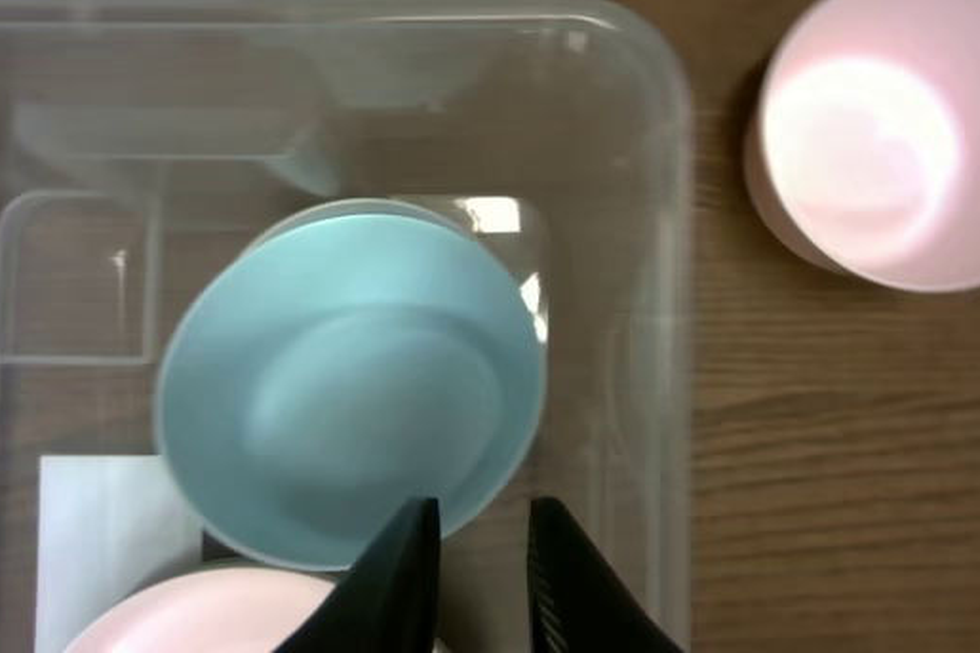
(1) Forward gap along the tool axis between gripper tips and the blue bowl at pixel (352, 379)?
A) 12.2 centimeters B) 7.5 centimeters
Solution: A
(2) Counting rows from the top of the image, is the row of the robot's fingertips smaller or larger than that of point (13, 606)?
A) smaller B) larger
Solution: A
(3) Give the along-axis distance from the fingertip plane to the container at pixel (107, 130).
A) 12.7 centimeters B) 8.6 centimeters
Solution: A
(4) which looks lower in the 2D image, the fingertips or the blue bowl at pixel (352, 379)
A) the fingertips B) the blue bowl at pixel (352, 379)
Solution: A
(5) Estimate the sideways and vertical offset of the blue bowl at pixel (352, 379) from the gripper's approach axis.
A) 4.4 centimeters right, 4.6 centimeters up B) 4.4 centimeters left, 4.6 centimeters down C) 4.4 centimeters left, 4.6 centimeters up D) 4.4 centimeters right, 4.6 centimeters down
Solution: B
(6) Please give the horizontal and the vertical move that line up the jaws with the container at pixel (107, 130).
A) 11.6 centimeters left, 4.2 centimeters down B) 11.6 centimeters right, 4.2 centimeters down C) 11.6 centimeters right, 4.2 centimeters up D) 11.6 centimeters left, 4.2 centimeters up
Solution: D
